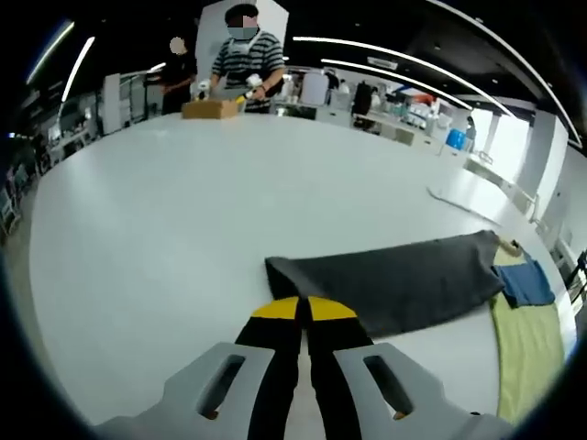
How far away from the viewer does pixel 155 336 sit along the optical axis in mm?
109

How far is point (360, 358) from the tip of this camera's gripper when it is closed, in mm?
72

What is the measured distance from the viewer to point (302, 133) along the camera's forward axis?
0.645 m

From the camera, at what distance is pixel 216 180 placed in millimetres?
316

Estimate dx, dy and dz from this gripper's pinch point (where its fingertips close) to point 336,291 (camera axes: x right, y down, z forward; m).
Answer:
(0.032, 0.014, 0.035)

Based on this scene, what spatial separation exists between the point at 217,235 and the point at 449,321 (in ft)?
0.923

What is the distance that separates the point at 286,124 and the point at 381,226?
0.675 m

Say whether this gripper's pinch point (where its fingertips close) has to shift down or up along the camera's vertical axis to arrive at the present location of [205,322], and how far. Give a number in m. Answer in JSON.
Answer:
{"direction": "down", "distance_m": 0.040}

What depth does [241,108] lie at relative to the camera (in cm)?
101.8

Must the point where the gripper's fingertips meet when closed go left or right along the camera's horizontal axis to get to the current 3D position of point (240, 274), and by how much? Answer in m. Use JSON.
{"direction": "left", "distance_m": 0.057}

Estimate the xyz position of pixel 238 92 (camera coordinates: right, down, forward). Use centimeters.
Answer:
(-41.7, -81.3, 103.0)

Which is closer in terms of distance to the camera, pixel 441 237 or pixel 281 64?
pixel 441 237

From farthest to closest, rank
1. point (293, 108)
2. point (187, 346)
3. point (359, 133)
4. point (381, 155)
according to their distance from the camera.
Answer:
point (293, 108) > point (359, 133) > point (381, 155) > point (187, 346)

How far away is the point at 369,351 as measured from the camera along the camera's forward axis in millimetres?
61

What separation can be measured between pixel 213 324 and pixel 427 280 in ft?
0.717

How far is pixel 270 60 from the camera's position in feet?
3.122

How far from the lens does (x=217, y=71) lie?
102.7 cm

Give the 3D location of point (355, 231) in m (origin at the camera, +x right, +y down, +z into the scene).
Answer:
(0.069, 0.019, 0.245)

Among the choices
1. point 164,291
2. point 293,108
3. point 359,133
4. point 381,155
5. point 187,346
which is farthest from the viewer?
point 293,108

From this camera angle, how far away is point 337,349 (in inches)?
2.61

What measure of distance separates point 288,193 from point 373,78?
6311 millimetres

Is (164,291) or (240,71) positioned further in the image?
(240,71)

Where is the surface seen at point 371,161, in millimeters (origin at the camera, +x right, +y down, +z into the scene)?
(189, -149, 489)

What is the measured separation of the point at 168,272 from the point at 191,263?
0.029 m

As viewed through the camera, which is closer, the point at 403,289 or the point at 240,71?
the point at 403,289

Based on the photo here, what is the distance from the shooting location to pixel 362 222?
0.864ft

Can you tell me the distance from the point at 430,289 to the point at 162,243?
1.019 ft
